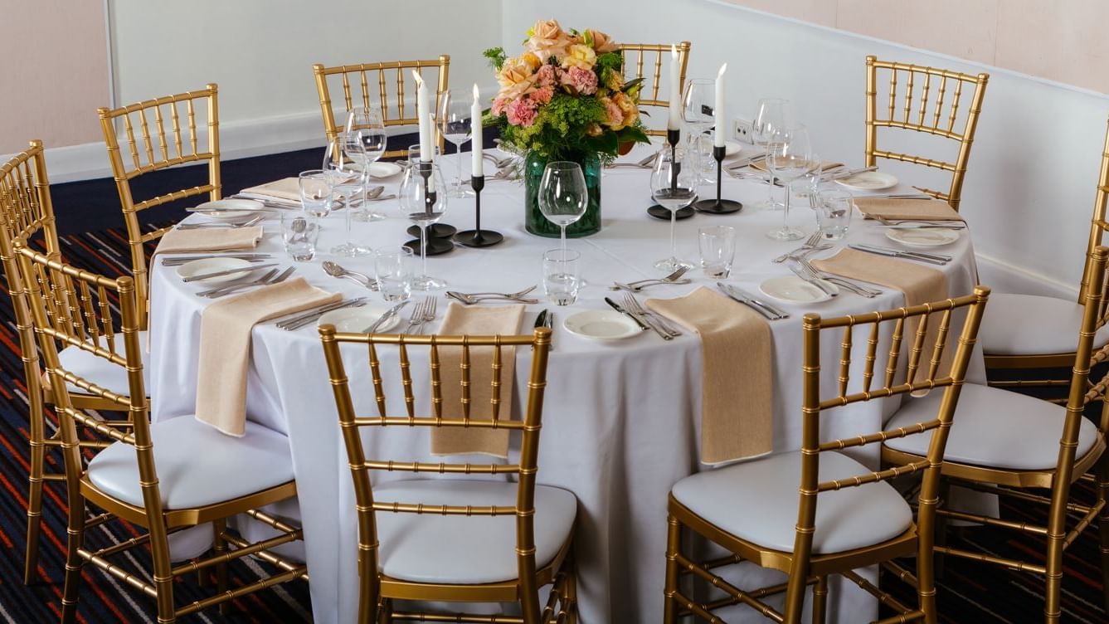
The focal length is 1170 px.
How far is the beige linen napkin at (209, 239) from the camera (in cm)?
285.0
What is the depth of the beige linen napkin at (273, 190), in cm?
325.2
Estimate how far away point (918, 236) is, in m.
2.85
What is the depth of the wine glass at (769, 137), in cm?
298.0
